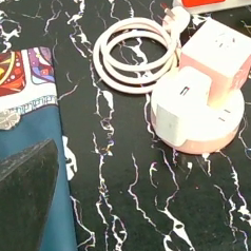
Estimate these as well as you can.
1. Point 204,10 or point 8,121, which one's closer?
point 8,121
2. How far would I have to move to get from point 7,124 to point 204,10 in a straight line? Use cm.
28.8 centimetres
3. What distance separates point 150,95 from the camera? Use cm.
47.7 centimetres
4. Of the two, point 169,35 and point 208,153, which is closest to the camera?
point 208,153
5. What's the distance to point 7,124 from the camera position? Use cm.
45.3 centimetres
